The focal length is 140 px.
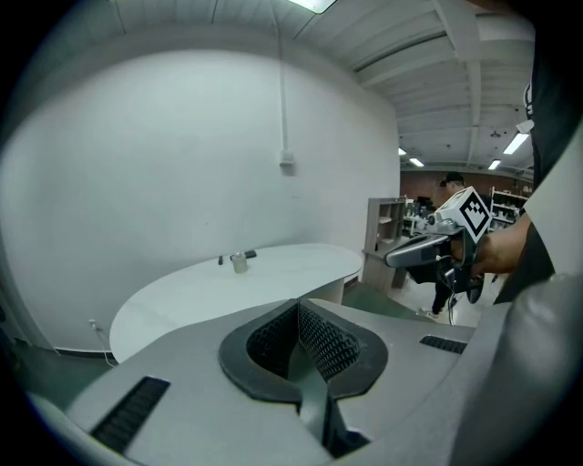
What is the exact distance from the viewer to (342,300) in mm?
1389

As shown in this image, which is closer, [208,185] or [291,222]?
[208,185]

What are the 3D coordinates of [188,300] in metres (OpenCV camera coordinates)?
(-0.406, 0.262, 0.423)

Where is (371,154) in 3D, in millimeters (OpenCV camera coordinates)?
(870, -886, 1300)

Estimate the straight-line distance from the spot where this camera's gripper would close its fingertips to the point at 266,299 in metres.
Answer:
0.411

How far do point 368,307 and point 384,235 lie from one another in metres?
1.052

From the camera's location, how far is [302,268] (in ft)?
2.166

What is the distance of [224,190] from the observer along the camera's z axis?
727 millimetres

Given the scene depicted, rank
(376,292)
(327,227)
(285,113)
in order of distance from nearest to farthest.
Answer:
(285,113) → (327,227) → (376,292)

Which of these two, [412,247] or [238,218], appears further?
[238,218]

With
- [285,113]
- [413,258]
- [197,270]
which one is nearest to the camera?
[413,258]

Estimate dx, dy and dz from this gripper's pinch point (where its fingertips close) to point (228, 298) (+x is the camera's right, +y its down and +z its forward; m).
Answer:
(-0.253, 0.192, 0.352)

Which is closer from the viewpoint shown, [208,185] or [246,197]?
[208,185]

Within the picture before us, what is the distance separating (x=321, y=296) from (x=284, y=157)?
0.873 meters

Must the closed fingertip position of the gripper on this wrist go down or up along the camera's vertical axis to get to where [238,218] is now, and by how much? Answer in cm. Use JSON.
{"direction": "up", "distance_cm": 14.1}

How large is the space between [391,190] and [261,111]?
1893 mm

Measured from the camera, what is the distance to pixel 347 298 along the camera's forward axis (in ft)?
4.673

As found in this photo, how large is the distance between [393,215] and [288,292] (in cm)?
181.9

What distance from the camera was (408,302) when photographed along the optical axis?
1.428 metres

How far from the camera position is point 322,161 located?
3.293 feet

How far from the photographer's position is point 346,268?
0.629 meters

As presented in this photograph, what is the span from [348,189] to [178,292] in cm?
142.6

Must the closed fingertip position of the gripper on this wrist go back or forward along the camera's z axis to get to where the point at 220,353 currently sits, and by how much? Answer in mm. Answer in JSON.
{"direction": "back", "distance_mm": 67}

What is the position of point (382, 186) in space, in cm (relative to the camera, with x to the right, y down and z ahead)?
(112.8, -60.0, 152.8)

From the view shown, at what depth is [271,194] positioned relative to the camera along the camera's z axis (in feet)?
2.871

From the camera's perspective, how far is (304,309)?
95 mm

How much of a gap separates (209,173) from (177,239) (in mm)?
418
